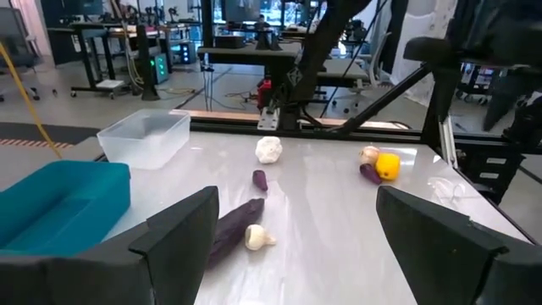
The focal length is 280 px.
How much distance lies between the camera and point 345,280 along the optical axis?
32.4 cm

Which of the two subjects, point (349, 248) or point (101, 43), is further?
point (101, 43)

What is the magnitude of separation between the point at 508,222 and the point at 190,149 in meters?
0.603

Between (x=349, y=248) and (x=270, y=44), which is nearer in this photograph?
(x=349, y=248)

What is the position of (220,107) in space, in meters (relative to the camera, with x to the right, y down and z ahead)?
(-0.634, -0.578, 3.311)

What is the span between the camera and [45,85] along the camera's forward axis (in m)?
4.150

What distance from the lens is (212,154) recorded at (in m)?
0.607

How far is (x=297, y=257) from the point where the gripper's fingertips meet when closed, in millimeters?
271

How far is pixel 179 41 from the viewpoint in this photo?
4.830 meters

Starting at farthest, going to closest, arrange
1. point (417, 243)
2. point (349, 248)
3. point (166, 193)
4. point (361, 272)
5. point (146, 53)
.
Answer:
point (146, 53) > point (166, 193) > point (349, 248) > point (361, 272) > point (417, 243)

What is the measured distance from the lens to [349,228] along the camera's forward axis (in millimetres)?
406

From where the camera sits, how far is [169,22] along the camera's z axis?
14.316ft

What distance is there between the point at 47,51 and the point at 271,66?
522.8 cm

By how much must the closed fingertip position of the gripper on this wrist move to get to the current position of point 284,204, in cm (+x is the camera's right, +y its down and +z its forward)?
(0.8, 6.2, 34.4)

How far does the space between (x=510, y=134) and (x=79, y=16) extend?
4714mm

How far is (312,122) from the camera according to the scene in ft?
2.402

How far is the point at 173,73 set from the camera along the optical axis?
194.56 inches

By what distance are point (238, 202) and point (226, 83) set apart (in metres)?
4.127

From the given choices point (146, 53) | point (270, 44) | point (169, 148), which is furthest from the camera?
point (146, 53)

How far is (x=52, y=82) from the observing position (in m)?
4.297

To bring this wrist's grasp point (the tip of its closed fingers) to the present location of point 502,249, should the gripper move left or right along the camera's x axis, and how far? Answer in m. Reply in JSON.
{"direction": "right", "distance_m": 0.040}

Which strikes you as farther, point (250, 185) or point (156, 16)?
point (156, 16)

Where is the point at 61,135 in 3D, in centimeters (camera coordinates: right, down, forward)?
(-207.8, -19.7, 266.5)

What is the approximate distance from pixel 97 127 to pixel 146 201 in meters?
2.914

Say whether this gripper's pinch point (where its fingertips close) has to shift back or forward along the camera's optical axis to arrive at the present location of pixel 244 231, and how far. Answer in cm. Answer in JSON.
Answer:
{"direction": "forward", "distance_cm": 26.5}

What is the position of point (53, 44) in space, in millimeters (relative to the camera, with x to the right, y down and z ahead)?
(-3709, -1871, 4588)

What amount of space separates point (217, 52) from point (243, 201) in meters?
1.004
